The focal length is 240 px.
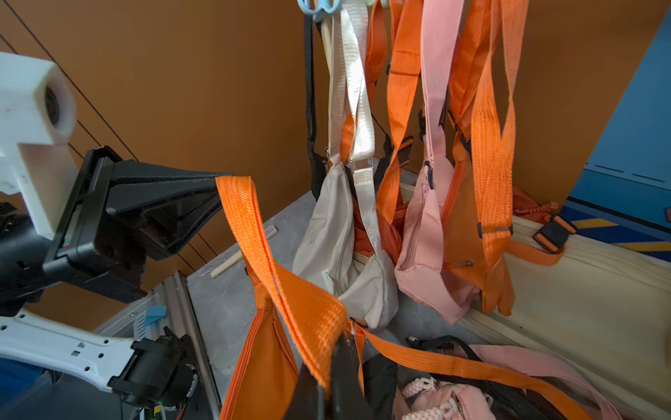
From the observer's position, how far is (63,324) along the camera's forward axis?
356 mm

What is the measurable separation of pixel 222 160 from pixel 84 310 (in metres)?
0.488

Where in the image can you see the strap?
(276,277)

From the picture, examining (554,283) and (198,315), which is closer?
(554,283)

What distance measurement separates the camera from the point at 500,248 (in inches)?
9.84

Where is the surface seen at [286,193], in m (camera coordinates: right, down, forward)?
(-0.146, -0.039, 0.825)

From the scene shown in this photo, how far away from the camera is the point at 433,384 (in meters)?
0.340

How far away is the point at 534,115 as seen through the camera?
17.85 inches

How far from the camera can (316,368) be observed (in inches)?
2.73

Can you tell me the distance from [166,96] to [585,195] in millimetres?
888

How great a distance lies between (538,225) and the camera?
46.2 centimetres

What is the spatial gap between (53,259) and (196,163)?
20.90 inches

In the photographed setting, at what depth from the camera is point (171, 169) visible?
6.94 inches

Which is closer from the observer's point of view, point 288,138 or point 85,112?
point 85,112

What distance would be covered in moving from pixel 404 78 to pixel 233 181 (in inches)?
10.29

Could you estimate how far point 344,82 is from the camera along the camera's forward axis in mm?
387

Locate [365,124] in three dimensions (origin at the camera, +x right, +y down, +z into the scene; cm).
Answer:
(5.5, -11.0, 34.2)

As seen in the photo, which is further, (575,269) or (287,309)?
(575,269)
